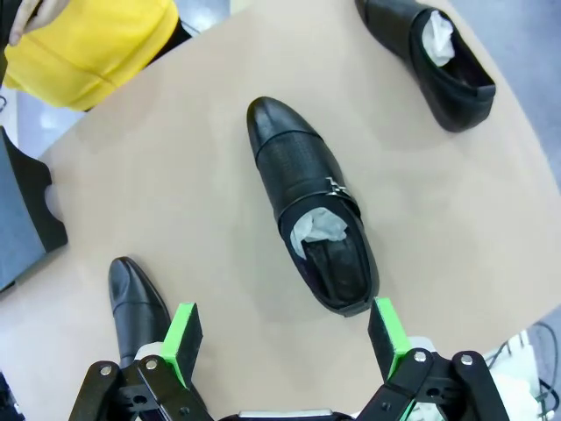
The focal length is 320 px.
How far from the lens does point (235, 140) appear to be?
0.41 meters

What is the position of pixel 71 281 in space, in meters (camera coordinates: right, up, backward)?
(-0.365, -0.113, -0.462)

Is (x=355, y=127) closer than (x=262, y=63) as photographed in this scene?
Yes

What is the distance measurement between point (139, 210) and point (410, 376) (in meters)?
0.43

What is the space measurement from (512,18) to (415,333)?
173.4 cm

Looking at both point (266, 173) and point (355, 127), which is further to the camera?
point (355, 127)

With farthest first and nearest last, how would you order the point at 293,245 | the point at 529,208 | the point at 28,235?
1. the point at 28,235
2. the point at 529,208
3. the point at 293,245

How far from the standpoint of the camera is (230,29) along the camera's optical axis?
0.42 metres

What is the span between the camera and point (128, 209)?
0.44 m

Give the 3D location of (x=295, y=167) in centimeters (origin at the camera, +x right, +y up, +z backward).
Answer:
(1.6, 5.1, -32.7)

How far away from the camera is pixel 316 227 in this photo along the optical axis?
1.037ft

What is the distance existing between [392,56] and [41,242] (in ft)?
1.93

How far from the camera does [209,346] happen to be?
408 millimetres

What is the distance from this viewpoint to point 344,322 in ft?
1.23

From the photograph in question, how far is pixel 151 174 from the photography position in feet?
1.43

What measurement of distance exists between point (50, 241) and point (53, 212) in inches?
3.22

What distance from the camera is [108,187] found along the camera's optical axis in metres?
0.45
